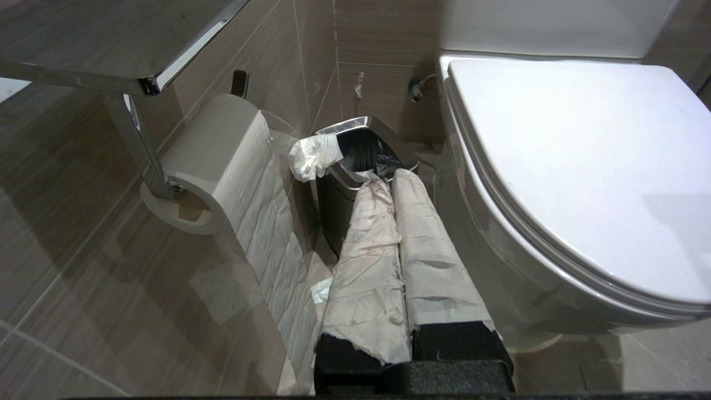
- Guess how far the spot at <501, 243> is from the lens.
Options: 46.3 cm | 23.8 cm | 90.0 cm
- 46.3 cm
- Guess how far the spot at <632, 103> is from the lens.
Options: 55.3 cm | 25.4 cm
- 55.3 cm
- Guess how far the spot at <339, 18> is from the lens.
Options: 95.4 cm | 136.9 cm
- 95.4 cm
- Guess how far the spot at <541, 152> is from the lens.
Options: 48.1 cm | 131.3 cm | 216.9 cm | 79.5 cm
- 48.1 cm
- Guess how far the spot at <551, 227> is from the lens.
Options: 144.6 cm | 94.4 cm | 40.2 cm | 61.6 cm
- 40.2 cm
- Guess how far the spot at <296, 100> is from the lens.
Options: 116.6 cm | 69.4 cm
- 69.4 cm
